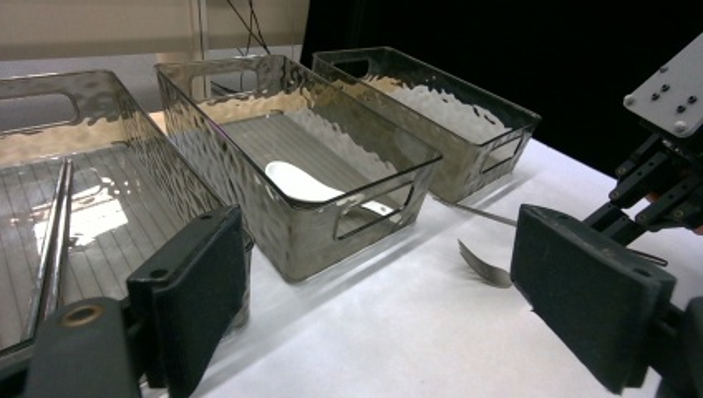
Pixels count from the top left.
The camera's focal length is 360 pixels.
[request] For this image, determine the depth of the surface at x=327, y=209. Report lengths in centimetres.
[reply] Somewhere near 23.8 cm.
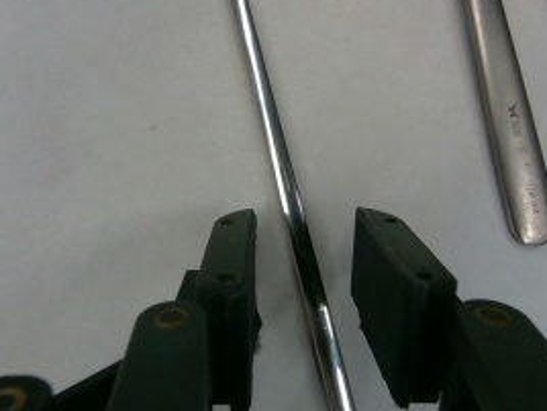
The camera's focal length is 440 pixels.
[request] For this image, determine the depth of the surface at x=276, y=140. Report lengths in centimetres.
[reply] Somewhere near 11.7 cm.
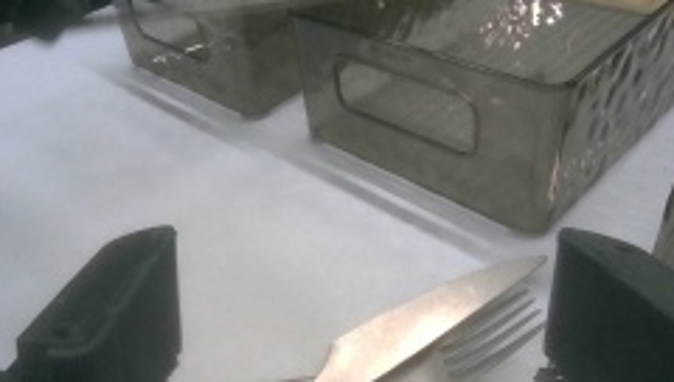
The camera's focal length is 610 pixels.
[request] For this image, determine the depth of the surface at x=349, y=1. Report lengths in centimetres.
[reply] Somewhere near 34.9 cm.
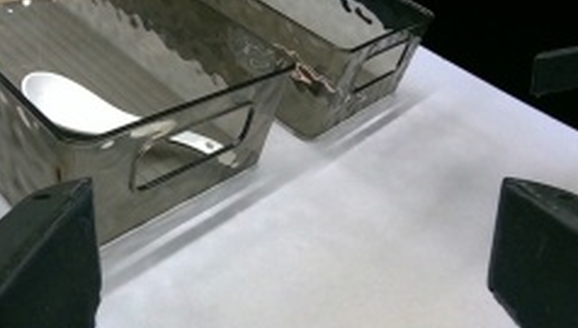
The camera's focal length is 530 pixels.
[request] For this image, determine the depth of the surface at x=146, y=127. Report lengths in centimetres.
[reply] Somewhere near 22.7 cm.
